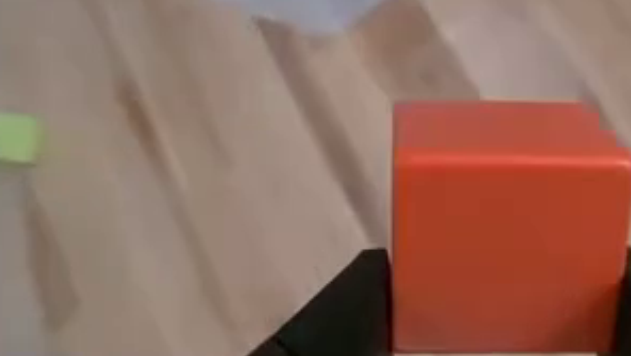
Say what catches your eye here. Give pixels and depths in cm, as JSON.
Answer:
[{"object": "red-orange cube", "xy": [508, 224], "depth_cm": 8.4}]

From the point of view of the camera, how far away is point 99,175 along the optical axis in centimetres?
45.4

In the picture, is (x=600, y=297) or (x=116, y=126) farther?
(x=116, y=126)

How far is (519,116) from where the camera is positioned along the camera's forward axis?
9.9 cm

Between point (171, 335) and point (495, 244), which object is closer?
point (495, 244)

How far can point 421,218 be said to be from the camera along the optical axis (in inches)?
3.36

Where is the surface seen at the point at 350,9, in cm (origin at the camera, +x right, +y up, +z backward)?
(1.9, 8.8, -36.1)

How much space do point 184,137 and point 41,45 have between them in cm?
14.6

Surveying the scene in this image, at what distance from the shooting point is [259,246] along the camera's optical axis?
0.39 metres

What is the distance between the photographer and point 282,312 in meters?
0.37

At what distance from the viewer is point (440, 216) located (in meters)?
0.09

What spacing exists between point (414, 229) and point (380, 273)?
0.037 ft

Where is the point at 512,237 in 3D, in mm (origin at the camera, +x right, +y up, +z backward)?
(25, -8, -84)

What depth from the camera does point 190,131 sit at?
1.385 feet

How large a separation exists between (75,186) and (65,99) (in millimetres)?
60

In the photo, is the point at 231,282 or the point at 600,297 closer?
the point at 600,297

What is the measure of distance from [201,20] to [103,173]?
113 mm

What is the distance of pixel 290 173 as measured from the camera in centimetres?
38.3
